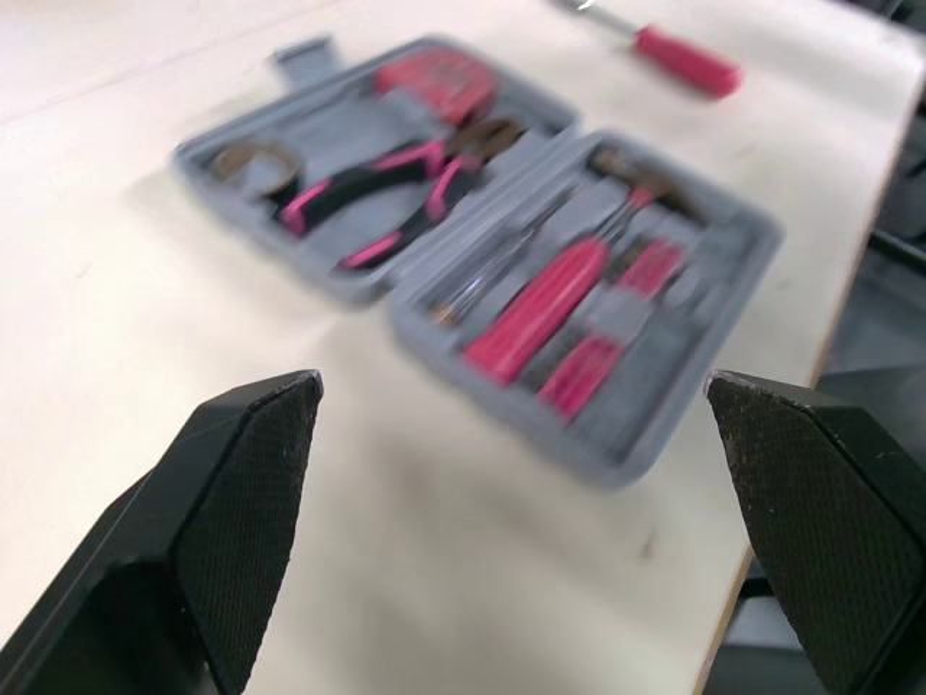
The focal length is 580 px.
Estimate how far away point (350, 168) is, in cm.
27.5
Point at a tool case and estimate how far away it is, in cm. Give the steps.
Position in the image: (333, 119)
Opposite edges: (269, 104), (707, 366)
Size in pixels = √((707 − 269)² + (366 − 104)²) = 510 px
Real size ≈ 24.7 cm
Depth = focal length × real size / size in pixels = 580 × 24.7 / 510 = 28.1 cm
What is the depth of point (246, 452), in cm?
7.0
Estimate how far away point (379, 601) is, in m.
0.177
